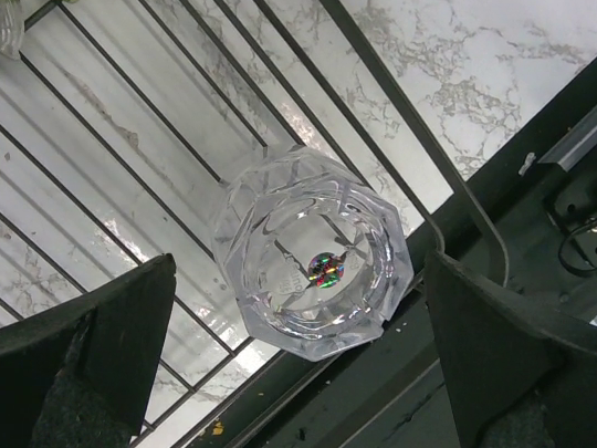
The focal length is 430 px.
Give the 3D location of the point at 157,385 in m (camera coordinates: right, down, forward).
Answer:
(-0.085, 0.097, 0.263)

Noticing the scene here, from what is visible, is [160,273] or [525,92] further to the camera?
[525,92]

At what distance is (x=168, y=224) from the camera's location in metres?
0.247

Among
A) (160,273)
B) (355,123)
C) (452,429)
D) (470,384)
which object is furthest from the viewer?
(452,429)

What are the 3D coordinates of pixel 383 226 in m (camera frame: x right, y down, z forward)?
(0.029, 0.001, 0.151)

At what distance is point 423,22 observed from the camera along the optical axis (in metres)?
0.256

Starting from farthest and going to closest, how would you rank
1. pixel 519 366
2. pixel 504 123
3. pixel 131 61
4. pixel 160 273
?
pixel 504 123 → pixel 131 61 → pixel 160 273 → pixel 519 366

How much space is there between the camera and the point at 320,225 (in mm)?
149

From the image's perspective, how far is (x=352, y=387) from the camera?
11.35 inches

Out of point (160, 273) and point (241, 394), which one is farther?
point (241, 394)

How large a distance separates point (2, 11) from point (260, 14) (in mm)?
130

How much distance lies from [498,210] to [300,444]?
0.206 metres

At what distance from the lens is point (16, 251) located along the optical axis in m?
0.234

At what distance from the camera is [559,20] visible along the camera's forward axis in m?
0.274

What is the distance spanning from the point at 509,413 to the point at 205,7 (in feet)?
0.756

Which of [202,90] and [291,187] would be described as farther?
[202,90]

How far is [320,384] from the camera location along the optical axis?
285 mm

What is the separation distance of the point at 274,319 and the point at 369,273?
0.122 feet

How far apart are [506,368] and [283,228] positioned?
81 mm

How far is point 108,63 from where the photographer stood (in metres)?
0.226

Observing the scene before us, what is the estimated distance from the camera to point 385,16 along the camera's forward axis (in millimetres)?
250

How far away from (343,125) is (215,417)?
19.8 cm

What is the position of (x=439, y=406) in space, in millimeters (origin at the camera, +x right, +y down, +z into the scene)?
(97, 126, 300)
